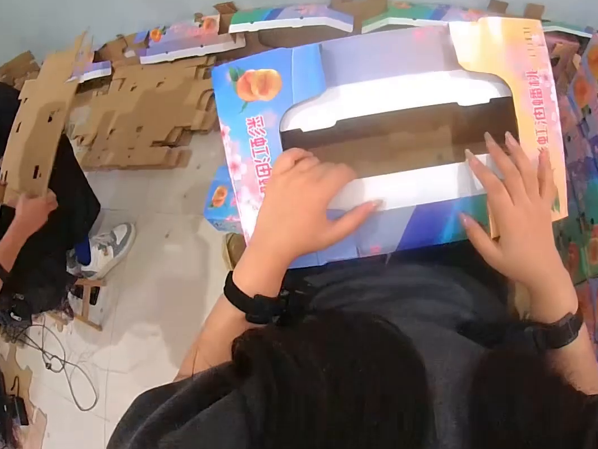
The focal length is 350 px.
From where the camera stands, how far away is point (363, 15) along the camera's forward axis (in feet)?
3.594

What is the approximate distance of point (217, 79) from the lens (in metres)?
0.362

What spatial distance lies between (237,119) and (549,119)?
35.9 centimetres

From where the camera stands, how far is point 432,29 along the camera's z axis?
305 millimetres

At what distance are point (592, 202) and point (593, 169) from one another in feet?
0.214

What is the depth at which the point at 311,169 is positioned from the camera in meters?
0.358

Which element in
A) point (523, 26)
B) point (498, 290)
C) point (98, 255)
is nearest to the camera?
point (523, 26)

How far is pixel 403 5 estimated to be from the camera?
1062 millimetres

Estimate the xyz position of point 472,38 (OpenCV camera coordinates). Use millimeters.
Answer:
(176, -197, 289)

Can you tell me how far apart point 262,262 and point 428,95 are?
0.819 feet

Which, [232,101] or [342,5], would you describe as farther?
[342,5]

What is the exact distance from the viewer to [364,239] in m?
0.385

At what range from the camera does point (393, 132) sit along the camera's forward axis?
0.428 meters

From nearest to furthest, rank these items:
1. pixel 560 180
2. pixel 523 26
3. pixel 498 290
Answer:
pixel 523 26
pixel 560 180
pixel 498 290

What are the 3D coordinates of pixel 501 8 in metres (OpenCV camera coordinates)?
(0.713, -0.797, 0.914)

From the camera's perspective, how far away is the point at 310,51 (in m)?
0.326

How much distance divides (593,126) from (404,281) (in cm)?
49.3

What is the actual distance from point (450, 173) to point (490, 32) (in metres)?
0.168

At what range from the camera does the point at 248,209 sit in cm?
39.4

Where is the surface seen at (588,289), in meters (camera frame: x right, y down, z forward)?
(0.553, 0.140, 0.487)

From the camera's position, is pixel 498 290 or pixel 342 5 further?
pixel 342 5

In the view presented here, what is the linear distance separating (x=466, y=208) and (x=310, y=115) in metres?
0.202

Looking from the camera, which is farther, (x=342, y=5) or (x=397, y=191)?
(x=342, y=5)
